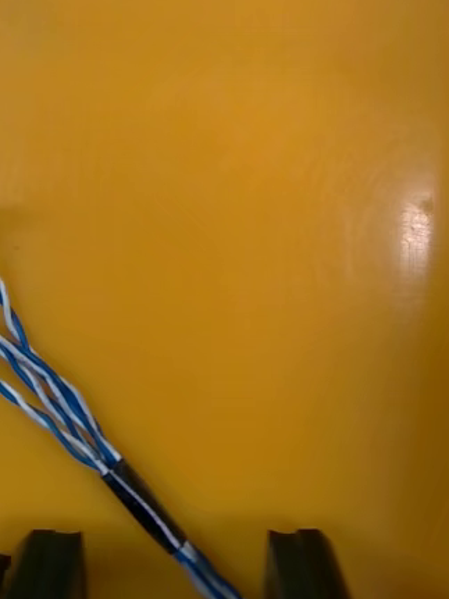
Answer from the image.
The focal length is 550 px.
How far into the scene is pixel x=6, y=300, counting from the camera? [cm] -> 9.9 centimeters
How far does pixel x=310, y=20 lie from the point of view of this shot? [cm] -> 10.7 centimeters
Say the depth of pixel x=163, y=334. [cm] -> 10.4 centimeters
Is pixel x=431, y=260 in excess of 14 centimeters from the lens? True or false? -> false
